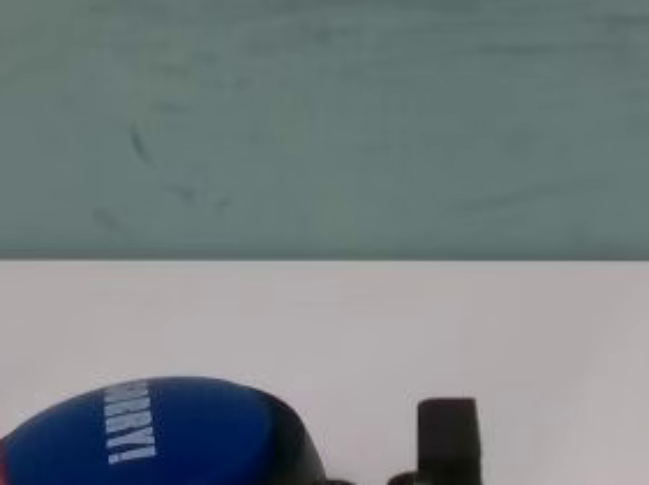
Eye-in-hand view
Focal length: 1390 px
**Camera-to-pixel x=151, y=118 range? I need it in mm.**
about 538 mm

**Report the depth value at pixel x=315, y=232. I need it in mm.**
about 532 mm

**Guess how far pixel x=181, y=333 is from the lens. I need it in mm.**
about 482 mm

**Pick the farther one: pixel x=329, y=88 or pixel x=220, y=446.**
pixel x=329, y=88

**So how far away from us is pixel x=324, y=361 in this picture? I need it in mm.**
about 444 mm

